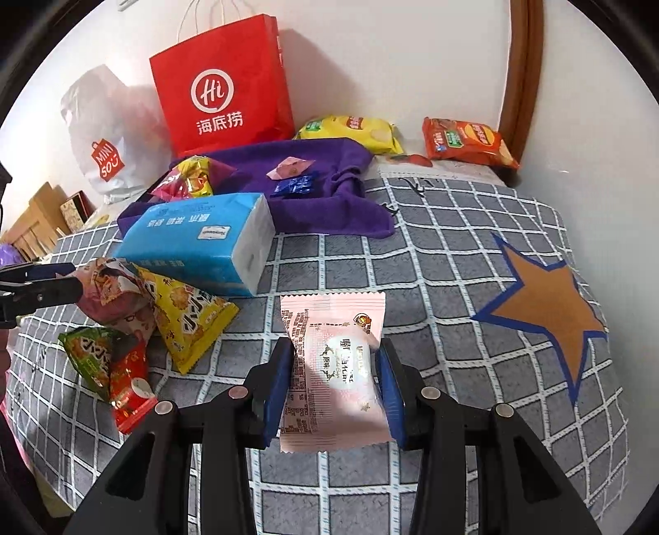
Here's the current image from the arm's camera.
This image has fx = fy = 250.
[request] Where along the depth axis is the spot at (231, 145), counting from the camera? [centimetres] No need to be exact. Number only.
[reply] 38
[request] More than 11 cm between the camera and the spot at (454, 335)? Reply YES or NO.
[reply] YES
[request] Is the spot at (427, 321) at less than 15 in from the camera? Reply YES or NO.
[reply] YES
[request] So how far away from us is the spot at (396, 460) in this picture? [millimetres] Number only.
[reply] 119
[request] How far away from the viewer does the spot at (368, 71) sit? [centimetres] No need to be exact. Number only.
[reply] 36
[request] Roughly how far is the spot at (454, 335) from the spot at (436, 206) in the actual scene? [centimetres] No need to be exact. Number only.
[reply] 17
